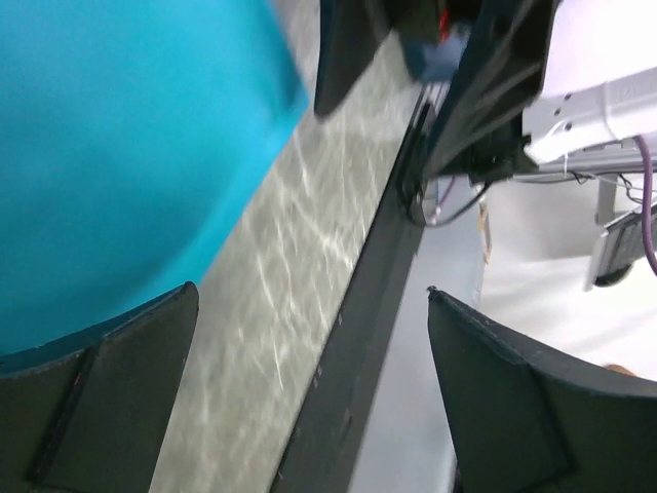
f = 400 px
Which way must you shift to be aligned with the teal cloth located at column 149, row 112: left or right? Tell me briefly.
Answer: Going by the photo, left.
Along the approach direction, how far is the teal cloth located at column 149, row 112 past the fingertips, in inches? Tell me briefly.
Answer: Approx. 3.8 inches.
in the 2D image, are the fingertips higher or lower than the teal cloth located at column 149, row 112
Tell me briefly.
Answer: In the 2D image, the fingertips appear lower than the teal cloth located at column 149, row 112.
